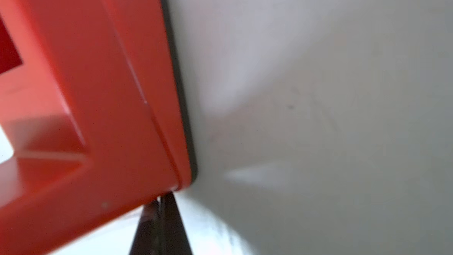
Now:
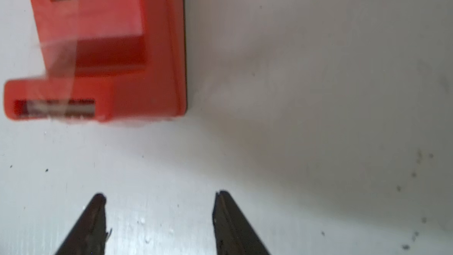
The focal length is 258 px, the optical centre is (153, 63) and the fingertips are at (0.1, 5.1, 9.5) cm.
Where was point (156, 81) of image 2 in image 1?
[110, 167]
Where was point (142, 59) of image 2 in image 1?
[80, 145]
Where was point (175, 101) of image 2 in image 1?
[170, 170]
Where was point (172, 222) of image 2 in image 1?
out of view
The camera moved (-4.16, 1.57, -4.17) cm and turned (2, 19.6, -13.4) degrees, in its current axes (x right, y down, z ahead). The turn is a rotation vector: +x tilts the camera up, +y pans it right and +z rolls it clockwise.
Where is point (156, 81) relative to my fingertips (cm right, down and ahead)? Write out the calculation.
In image 1: (110, 167)
Lens distortion: small
With the camera's turn undone = (110, 167) rotated by (-2, -19.6, 13.4) degrees = (-21, 168)
Shift in x = -21 - 156 = -177 px
Pixels from centre = -21 - 153 = -174 px
Depth = (focal length · move right - pixels from centre · move ahead) / shift = (258 · (-4.16) - (-174) · (-4.17)) / (-177) = (-1073.28 - 725.58) / (-177) = -1798.86 / (-177) = 10.2 cm
Right of the camera = (x - centre x) · depth / focal length = (156 - 153) · 10.2 / 258 = 0.1 cm
Down from the camera = (y - centre y) · depth / focal length = (81 - 63) · 10.2 / 258 = 0.7 cm
Offset = (right, down, depth) - fingertips = (0.1, 0.7, 10.2) - (0.1, 5.1, 9.5) = (0.0, -4.4, 0.7) cm
If I closed now, would that point be between the fingertips? no
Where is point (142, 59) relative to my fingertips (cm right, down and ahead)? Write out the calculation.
In image 1: (80, 145)
Lens distortion: small
With the camera's turn undone = (80, 145) rotated by (-2, -19.6, 13.4) degrees = (-55, 137)
Shift in x = -55 - 142 = -197 px
Pixels from centre = -55 - 153 = -208 px
Depth = (focal length · move right - pixels from centre · move ahead) / shift = (258 · (-4.16) - (-208) · (-4.17)) / (-197) = (-1073.28 - 867.36) / (-197) = -1940.64 / (-197) = 9.9 cm
Right of the camera = (x - centre x) · depth / focal length = (142 - 153) · 9.9 / 258 = -0.4 cm
Down from the camera = (y - centre y) · depth / focal length = (59 - 63) · 9.9 / 258 = -0.2 cm
Offset = (right, down, depth) - fingertips = (-0.4, -0.2, 9.9) - (0.1, 5.1, 9.5) = (-0.5, -5.3, 0.4) cm
If I closed now, would that point be between the fingertips? no
